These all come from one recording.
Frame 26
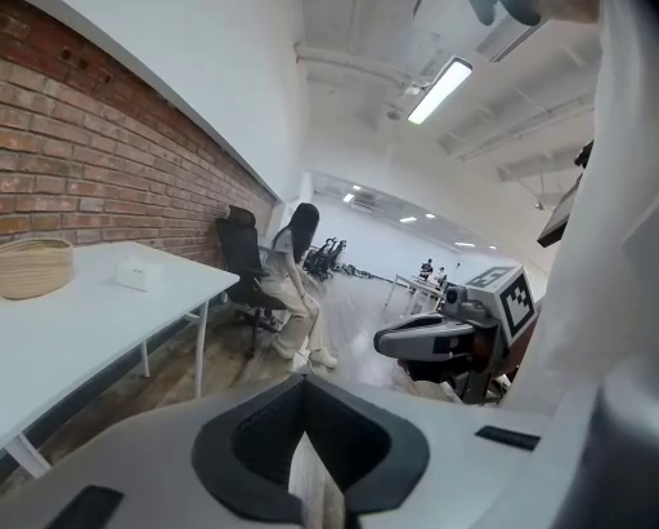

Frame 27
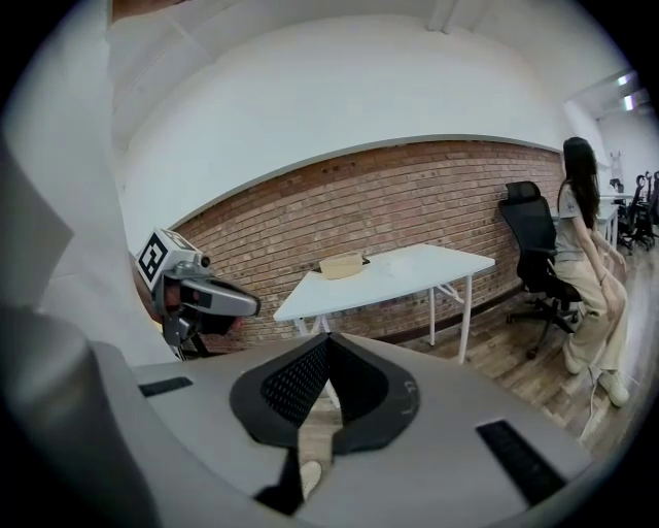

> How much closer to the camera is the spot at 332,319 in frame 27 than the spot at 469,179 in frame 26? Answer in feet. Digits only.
6.9
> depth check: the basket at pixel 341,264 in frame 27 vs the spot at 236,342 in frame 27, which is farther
spot at 236,342 in frame 27
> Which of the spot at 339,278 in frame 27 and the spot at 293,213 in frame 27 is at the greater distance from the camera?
spot at 293,213 in frame 27
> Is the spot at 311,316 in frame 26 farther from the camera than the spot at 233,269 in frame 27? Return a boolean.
true
